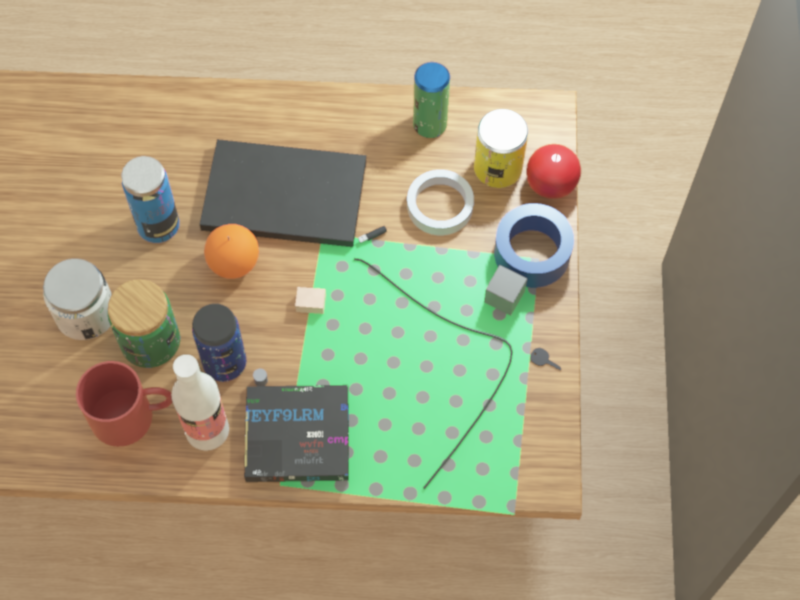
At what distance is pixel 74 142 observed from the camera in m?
2.19

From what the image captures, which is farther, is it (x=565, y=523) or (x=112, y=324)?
(x=565, y=523)

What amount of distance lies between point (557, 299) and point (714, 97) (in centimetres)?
104.3

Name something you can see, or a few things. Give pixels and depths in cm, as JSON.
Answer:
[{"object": "cube", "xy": [505, 290], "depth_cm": 203.9}, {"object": "jar", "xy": [77, 298], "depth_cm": 197.1}]

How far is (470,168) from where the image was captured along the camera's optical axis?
7.137ft

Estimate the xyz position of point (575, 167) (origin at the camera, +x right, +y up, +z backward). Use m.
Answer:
(0.256, 0.193, -2.103)

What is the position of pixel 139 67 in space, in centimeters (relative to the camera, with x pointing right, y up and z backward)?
(-53.7, 48.0, -297.0)

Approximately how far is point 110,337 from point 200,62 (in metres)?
1.07

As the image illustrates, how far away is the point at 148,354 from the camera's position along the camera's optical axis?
1986 mm

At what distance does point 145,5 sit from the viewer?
3.04 m

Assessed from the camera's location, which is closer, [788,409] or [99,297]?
[788,409]

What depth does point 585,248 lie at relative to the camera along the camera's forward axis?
2796 millimetres

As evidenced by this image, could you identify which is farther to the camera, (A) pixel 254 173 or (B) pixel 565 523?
(B) pixel 565 523

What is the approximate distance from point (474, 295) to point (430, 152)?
24.8 cm

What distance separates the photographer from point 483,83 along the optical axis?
9.702 ft

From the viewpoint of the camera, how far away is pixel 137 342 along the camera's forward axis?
194.6 cm

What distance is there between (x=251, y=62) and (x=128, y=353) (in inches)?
44.66

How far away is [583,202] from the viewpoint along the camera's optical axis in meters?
2.84
